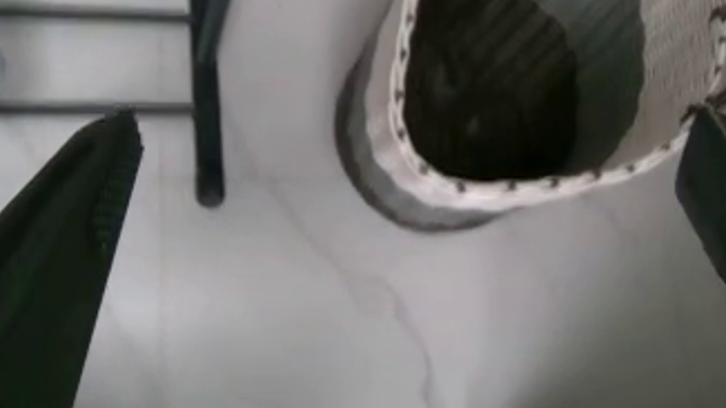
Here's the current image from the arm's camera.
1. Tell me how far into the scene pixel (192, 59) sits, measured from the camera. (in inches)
Looks like 40.4 inches.
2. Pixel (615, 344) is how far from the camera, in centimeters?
The camera is 114.8 centimeters from pixel (615, 344).
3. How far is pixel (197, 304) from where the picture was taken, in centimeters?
98.1 centimeters or so.
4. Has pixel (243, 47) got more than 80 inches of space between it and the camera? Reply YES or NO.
NO
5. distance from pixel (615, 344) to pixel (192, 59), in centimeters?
I get 78.0 centimeters.
